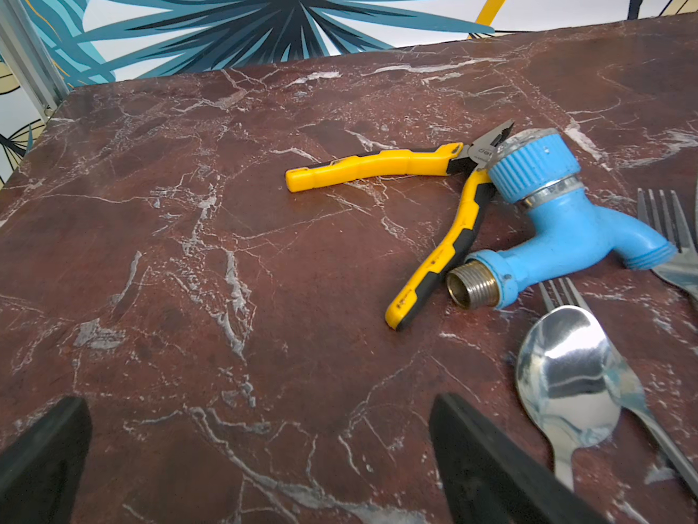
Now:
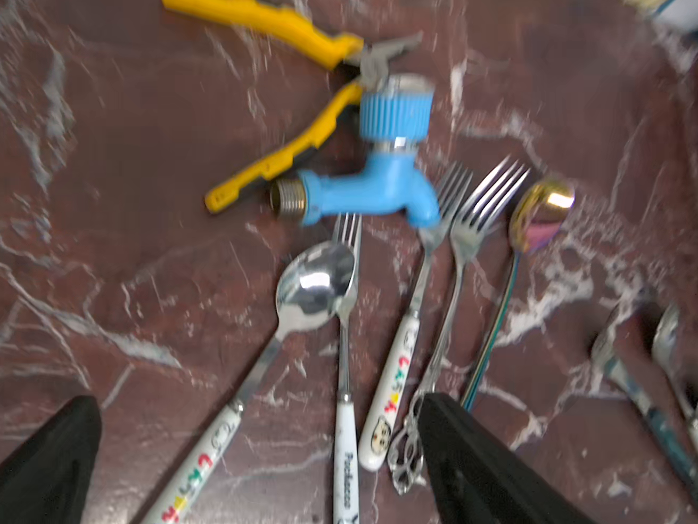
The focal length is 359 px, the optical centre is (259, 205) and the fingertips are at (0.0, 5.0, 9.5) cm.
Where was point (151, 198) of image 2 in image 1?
[334, 335]
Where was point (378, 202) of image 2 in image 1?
[577, 251]
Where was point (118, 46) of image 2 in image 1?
[269, 231]
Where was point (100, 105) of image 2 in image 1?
[267, 274]
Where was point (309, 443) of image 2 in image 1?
out of view
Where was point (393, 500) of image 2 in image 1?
out of view
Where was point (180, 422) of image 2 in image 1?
out of view
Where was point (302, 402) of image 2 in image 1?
out of view
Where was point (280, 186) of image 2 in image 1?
[457, 272]
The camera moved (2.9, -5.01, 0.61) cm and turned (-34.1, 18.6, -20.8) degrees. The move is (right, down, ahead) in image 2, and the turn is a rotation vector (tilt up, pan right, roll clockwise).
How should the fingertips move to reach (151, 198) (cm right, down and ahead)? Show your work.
In image 1: (334, 335)
Lens distortion: small, but non-square pixels can throw off triangulation
Estimated depth ≈ 19.0 cm
Right of the camera = (x − centre x) × depth ÷ focal length = (151 − 259) × 19.0 ÷ 359 = -5.7 cm
Down from the camera = (y − centre y) × depth ÷ focal length = (198 − 205) × 19.0 ÷ 359 = -0.4 cm
Offset = (right, down, depth) − fingertips = (-5.7, -0.4, 19.0) − (0.0, 5.0, 9.5) = (-5.7, -5.4, 9.5) cm
Is that point where the fingertips would close? no
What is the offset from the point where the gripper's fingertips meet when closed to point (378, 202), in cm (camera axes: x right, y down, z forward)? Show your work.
In image 1: (577, 251)
Lens distortion: small
With the camera's turn undone = (577, 251) rotated by (34.1, -18.6, 20.8) degrees = (422, 119)
Shift in y = 119 − 202 = -83 px
Pixels from centre = 119 − 205 = -86 px
Depth = (focal length × move down − pixels from centre × move ahead) ÷ shift = (359 × (-5.01) − (-86) × 0.61) ÷ (-83) = (-1798.59 − (-52.46)) ÷ (-83) = -1746.13 ÷ (-83) = 21.0 cm
Right of the camera = (x − centre x) × depth ÷ focal length = (378 − 259) × 21.0 ÷ 359 = 7.0 cm
Down from the camera = (y − centre y) × depth ÷ focal length = (202 − 205) × 21.0 ÷ 359 = -0.2 cm
Offset = (right, down, depth) − fingertips = (7.0, -0.2, 21.0) − (0.0, 5.0, 9.5) = (7.0, -5.2, 11.5) cm
Is that point where the fingertips would close? no
